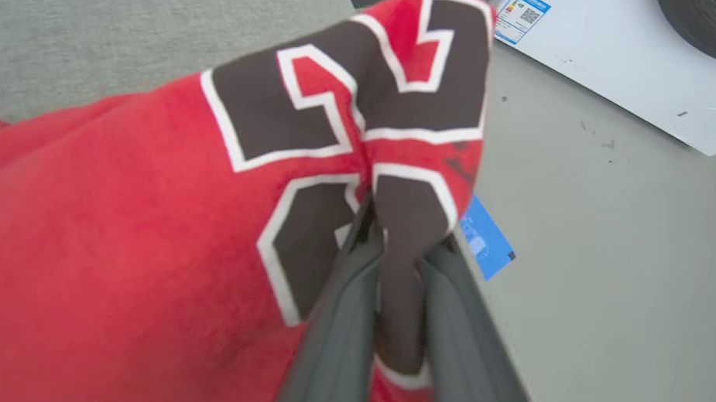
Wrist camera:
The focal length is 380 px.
- Would point 704,28 be farther from the viewpoint than point 618,49?
= no
- Would the white front-loading washing machine near 599,54 be farther from the viewpoint than point 120,24?
= yes
- Would point 273,3 be farther from the viewpoint than point 715,71?
= no
- What's the camera depth reading for point 163,70? Give it in m. A rough figure will do. Just the number.
= 0.18
- Report the depth value at point 4,82. Give it in m. A rough figure will do. Just the number.
= 0.15
- How far apart, point to point, are the white front-loading washing machine near 599,54 and point 704,28? Give it in m. A rough figure will do. Just the number.
= 0.19
